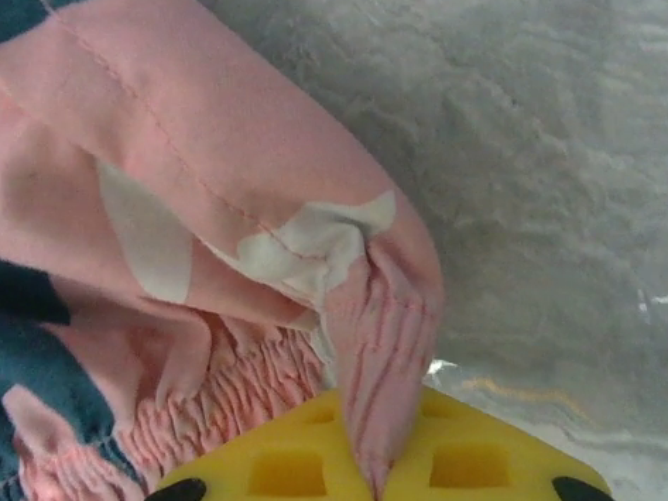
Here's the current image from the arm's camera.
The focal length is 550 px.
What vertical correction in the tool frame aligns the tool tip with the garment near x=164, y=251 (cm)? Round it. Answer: 2 cm up
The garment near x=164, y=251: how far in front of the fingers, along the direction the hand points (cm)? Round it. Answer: ~2 cm
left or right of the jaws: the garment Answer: left
